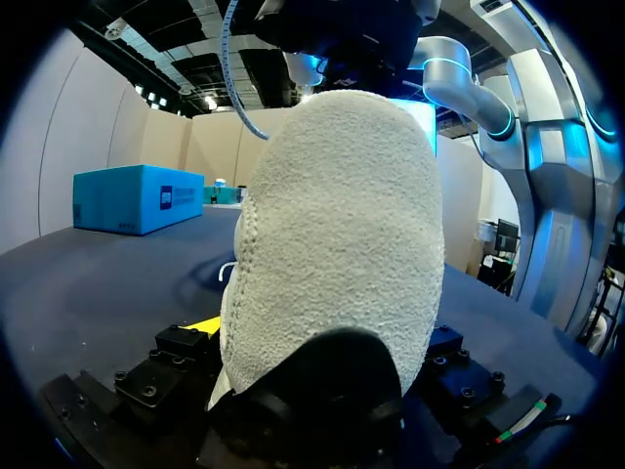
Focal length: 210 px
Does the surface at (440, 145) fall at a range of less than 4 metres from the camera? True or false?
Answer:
True
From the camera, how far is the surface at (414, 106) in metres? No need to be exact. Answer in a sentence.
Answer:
The surface at (414, 106) sits about 1.3 metres away.
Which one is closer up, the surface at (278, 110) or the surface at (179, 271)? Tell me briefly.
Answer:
Closer: the surface at (179, 271)
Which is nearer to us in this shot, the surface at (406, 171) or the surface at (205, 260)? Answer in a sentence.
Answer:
The surface at (406, 171) is nearer.
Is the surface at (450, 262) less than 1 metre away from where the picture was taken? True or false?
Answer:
False
